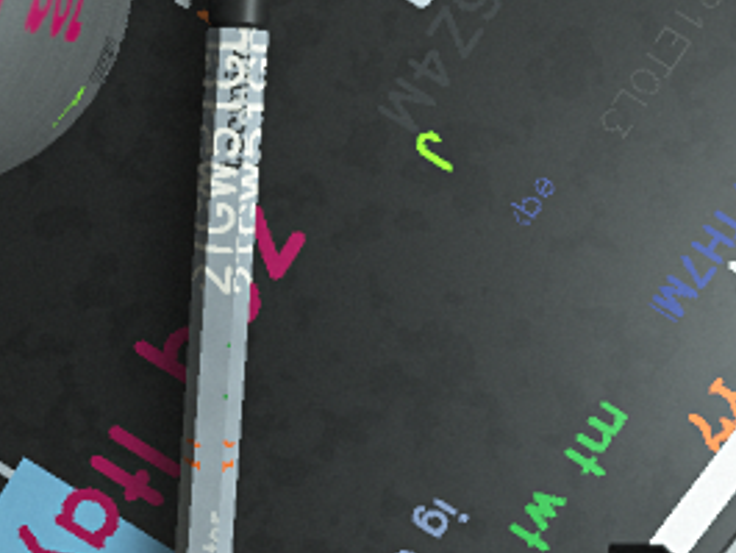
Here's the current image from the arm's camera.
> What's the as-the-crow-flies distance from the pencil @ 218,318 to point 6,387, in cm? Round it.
4 cm
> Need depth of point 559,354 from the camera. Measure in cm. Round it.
22 cm
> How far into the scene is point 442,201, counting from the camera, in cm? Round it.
21 cm
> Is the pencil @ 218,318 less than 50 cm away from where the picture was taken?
yes
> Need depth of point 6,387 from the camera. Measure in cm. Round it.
21 cm
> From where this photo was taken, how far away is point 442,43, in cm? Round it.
21 cm
